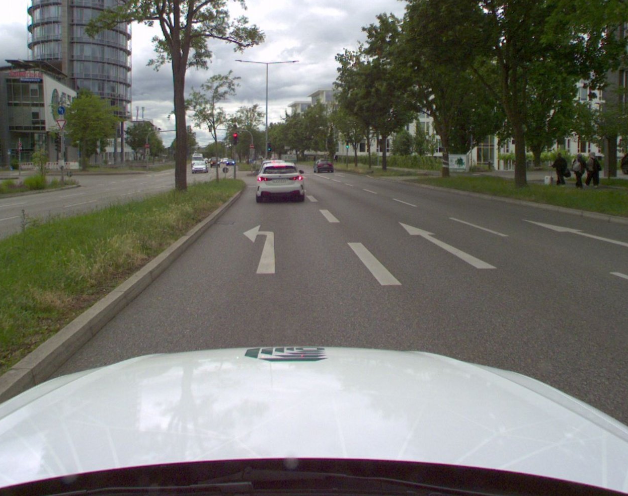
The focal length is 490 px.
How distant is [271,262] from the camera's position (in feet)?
24.1

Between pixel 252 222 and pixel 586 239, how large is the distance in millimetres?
6963

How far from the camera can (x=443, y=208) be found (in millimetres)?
14805

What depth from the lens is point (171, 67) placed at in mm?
16166

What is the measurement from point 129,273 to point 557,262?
5877mm

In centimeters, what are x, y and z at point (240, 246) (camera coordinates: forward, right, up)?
(877, -134, 4)

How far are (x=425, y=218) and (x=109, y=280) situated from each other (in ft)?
28.6

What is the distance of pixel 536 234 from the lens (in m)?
9.83

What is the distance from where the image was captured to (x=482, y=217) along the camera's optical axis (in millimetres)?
12623

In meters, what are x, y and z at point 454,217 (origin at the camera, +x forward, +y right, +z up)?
(12.74, 3.54, 0.82)

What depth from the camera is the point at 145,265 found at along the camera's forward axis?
6.73 m

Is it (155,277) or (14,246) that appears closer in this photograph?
(155,277)

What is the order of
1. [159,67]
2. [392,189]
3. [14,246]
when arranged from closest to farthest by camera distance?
[14,246]
[159,67]
[392,189]

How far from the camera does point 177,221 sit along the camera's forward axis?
10.3 metres

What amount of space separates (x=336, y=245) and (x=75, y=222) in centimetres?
503

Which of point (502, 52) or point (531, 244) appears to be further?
point (502, 52)

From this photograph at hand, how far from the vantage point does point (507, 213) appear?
1330cm

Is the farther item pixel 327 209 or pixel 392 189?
pixel 392 189

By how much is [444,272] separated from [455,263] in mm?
523

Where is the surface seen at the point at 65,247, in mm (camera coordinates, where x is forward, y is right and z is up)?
(7033, -3663, 3)

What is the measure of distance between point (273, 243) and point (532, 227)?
556 centimetres

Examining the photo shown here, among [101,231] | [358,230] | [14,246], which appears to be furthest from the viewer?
[358,230]

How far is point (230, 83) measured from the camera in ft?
87.8
